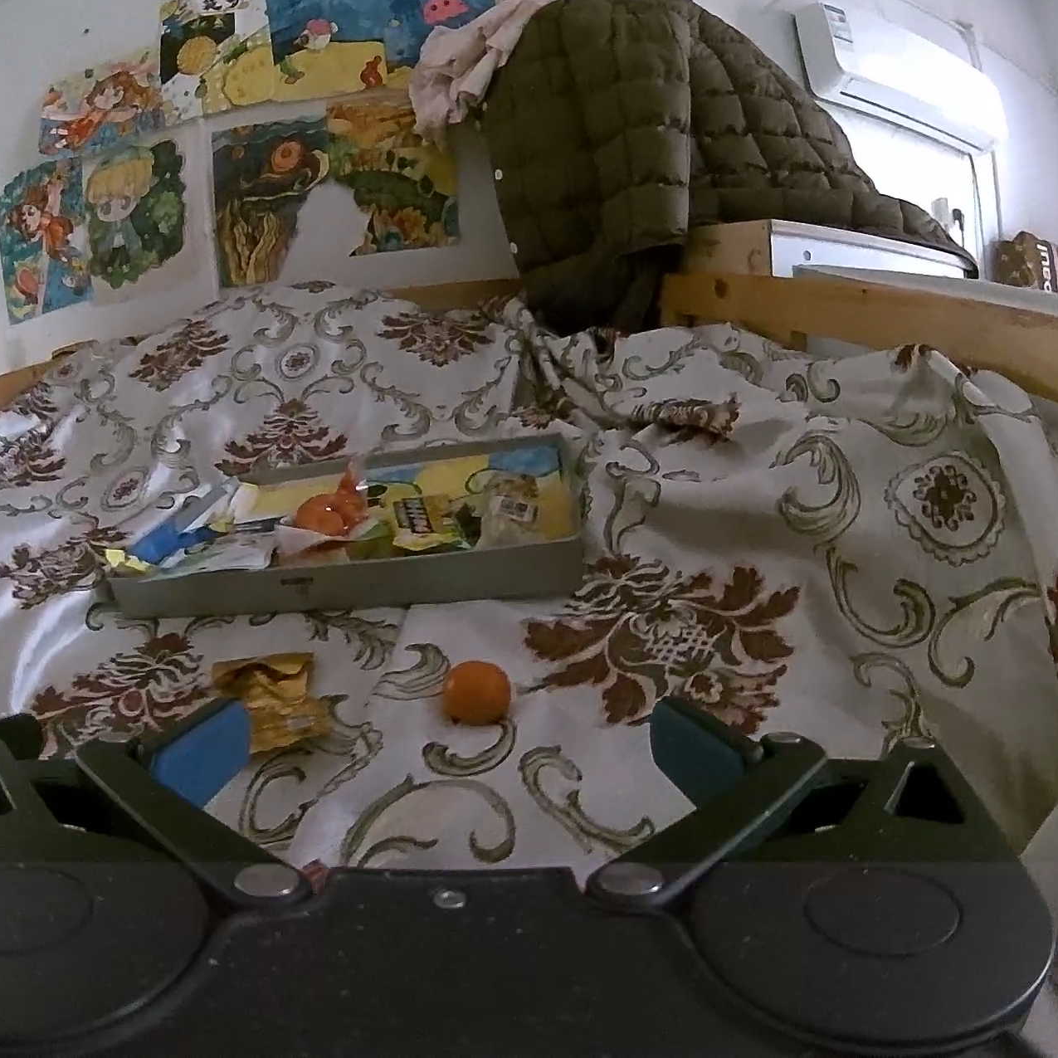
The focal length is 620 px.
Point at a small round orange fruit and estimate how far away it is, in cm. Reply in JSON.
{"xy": [479, 691], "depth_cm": 29.5}
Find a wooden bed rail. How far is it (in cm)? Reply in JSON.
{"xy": [859, 312], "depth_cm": 42.1}
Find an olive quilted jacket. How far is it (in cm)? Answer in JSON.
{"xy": [610, 129], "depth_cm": 71.3}
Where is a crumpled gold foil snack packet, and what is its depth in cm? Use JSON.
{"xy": [274, 698], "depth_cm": 33.1}
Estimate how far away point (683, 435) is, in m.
0.501
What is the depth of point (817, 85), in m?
1.061
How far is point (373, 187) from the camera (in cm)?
116.0
